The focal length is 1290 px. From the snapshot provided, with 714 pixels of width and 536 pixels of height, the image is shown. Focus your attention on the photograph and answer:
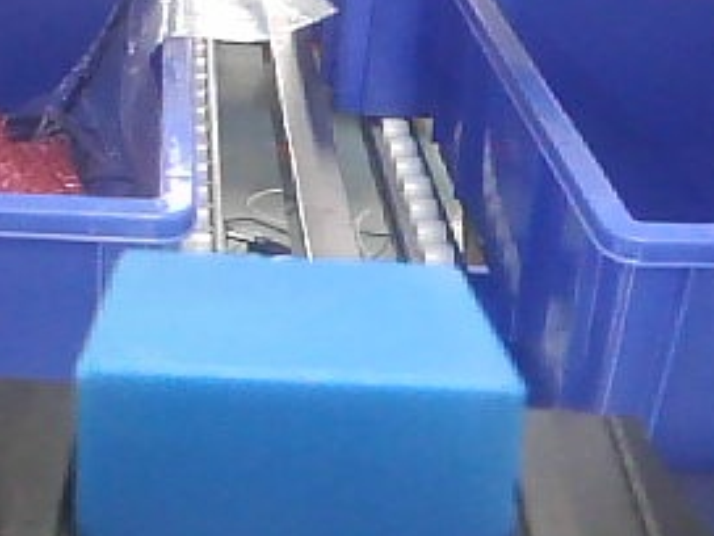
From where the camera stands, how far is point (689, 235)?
0.619 meters

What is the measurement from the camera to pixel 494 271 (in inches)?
34.49

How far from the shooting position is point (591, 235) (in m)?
0.628

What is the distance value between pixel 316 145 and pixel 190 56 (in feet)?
0.853

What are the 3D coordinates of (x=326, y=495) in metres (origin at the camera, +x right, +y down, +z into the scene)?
(-0.002, 0.017, 0.097)

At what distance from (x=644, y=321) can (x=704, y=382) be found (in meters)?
0.052

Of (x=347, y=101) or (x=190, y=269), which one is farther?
(x=347, y=101)

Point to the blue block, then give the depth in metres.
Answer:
(297,532), 0.098 metres

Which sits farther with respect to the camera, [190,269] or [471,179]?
[471,179]

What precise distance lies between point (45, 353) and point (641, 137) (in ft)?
2.060

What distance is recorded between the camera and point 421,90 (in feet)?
3.590

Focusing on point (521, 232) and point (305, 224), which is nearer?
point (521, 232)

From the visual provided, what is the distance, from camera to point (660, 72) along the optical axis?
1058 mm

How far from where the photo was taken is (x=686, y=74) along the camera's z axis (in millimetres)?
1063

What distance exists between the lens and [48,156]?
2.590 feet

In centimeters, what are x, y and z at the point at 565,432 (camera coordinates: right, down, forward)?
(1.7, 1.4, 10.9)

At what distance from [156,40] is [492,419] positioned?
2.322ft

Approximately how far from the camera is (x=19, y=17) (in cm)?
97.3
